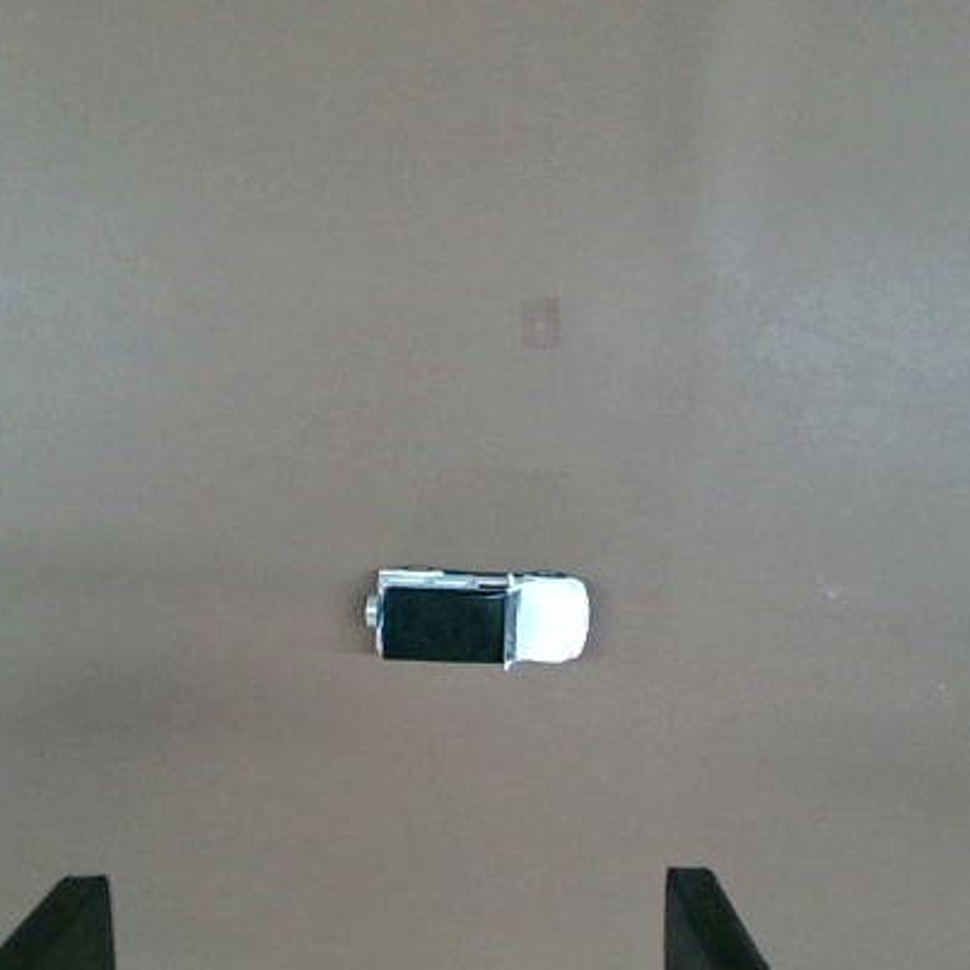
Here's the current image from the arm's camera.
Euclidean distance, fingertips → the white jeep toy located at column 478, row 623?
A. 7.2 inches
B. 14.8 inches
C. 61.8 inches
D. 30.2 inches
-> B
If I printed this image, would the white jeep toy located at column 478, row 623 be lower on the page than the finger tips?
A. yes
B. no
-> B
